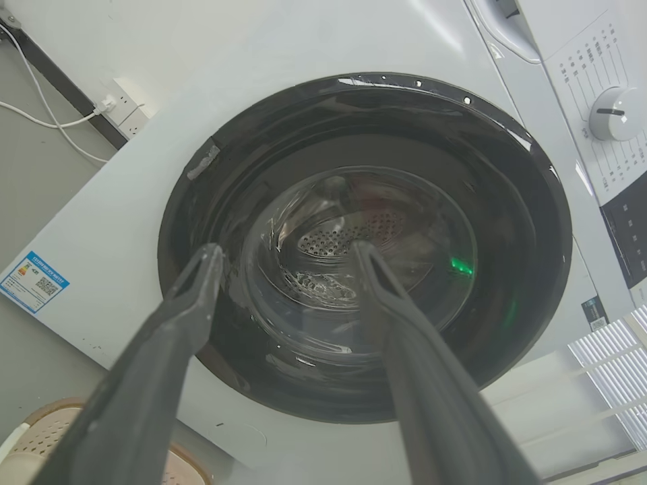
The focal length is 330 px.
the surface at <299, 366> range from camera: 501 millimetres
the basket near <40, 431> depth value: 361 millimetres
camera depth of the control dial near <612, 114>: 372 millimetres
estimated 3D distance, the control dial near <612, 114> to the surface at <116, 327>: 711 millimetres
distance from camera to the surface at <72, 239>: 419 millimetres
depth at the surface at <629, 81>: 378 millimetres
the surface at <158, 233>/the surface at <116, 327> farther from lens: The surface at <116, 327>
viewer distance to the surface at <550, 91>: 368 millimetres
